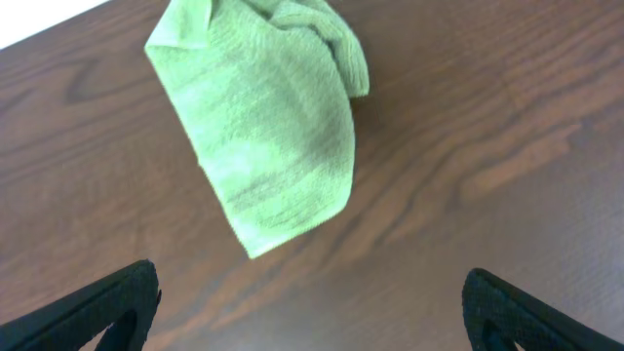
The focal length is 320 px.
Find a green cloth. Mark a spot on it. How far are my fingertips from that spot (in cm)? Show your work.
Where the fingertips would meet: at (308, 290), depth ≈ 9.5 cm
Green cloth: at (258, 61), depth ≈ 28.8 cm
Forward = object depth − fingertip depth = 28.8 − 9.5 = 19.3 cm
Right of the fingertips ≈ -4.6 cm
Down from the fingertips ≈ -13.7 cm
Distance = √(forward² + right² + down²) = √(19.3² + (-4.6)² + (-13.7)²) = 24.1 cm
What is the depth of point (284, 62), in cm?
25.8
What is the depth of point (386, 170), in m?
0.268
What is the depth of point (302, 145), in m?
0.265
